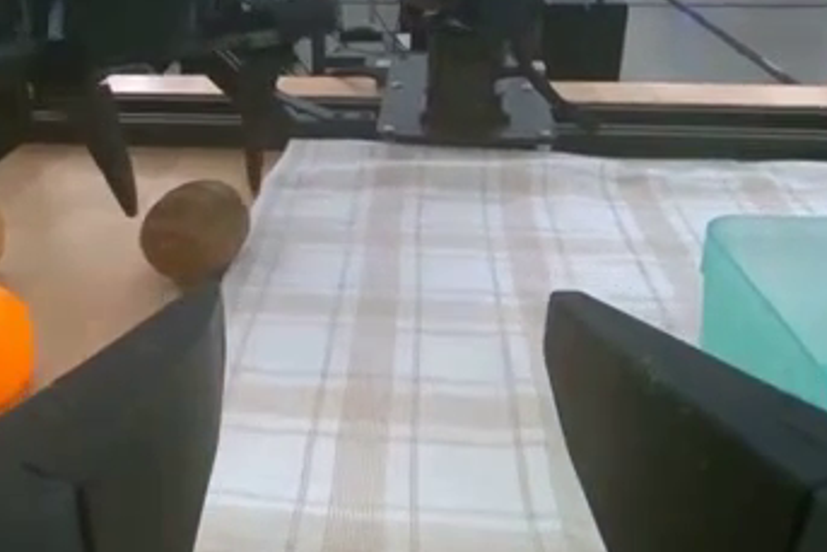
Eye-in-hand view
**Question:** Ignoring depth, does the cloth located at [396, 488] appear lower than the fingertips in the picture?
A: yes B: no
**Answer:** A

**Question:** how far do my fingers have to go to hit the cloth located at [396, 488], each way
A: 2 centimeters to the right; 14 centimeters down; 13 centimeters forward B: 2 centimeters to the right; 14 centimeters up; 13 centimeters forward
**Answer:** A

